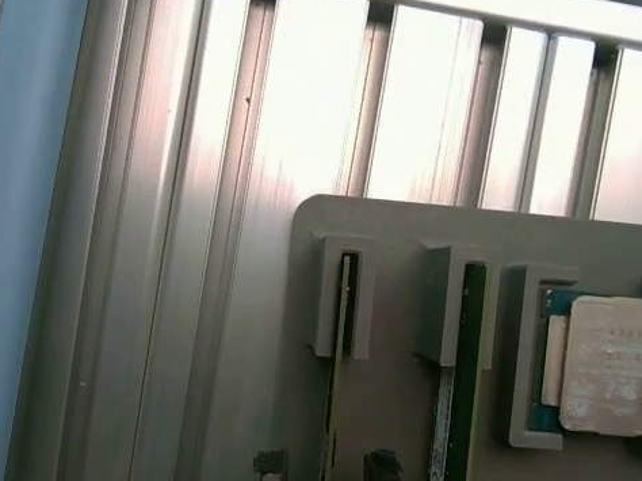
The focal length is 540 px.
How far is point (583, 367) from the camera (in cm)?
16.4
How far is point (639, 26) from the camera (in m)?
0.18
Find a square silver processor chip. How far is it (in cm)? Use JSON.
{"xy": [626, 377], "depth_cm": 16.5}
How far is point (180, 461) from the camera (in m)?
0.18
